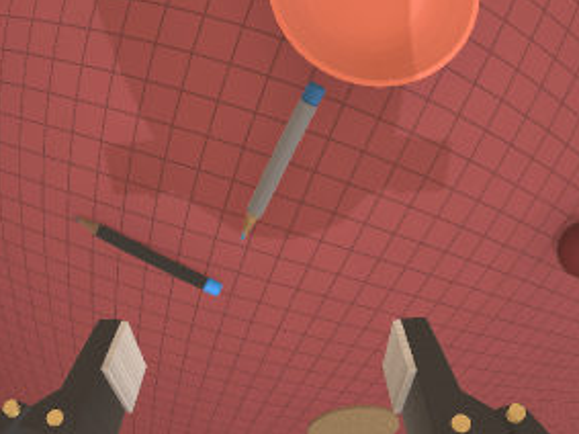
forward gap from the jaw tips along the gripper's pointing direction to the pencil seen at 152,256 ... 12 centimetres
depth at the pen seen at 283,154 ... 20 centimetres
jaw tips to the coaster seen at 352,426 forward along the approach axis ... 13 centimetres
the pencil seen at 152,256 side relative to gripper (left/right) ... Left
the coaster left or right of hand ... Right
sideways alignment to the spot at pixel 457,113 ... Right: 11 centimetres
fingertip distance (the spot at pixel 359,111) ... 14 centimetres
